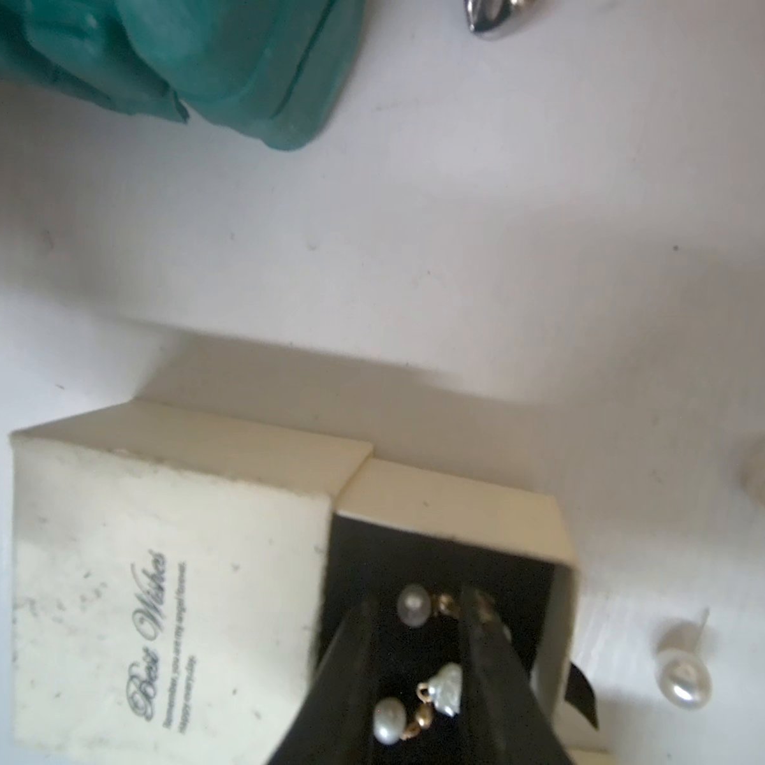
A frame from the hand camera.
(1) For alignment with the cream cardboard jewelry box near (160, 563), how should the TCP move sideways and vertically in the tool frame? Roughly is fine. Use a full sentence.
Solution: In the wrist camera view, aligning the jaws with the cream cardboard jewelry box near (160, 563) takes a move of 5 centimeters left and 1 centimeter up.
(2) Say the depth of the cream cardboard jewelry box near (160, 563). Roughly is fine. Use a full sentence.
Solution: The distance between the lens and the cream cardboard jewelry box near (160, 563) is 9 centimeters.
